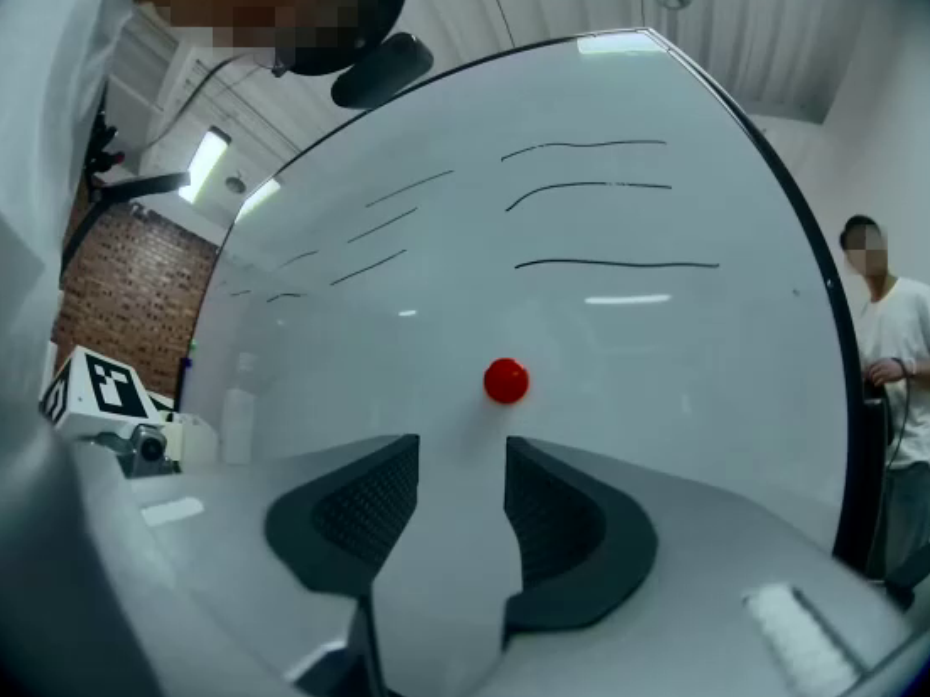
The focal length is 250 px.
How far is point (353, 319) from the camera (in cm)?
22.9
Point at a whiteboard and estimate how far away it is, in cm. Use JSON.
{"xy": [566, 208], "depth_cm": 17.6}
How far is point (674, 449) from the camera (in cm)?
10.1
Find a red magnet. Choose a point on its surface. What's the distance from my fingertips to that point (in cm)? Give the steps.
Where the fingertips would meet: at (442, 432), depth ≈ 10.7 cm
Red magnet: at (507, 382), depth ≈ 13.9 cm
Ahead = object depth - fingertip depth = 13.9 - 10.7 = 3.2 cm
Right of the fingertips ≈ 3.4 cm
Down from the fingertips ≈ -1.4 cm
Total distance = √(ahead² + right² + down²) = √(3.2² + 3.4² + (-1.4)²) = 4.9 cm
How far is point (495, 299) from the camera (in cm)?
17.5
